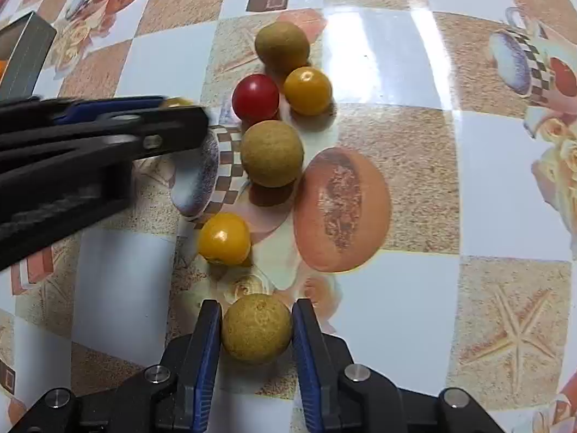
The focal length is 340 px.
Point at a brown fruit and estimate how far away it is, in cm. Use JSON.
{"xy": [255, 329], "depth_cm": 10.7}
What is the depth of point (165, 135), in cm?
11.6
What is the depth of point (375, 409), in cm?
6.0
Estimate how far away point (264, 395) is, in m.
0.131
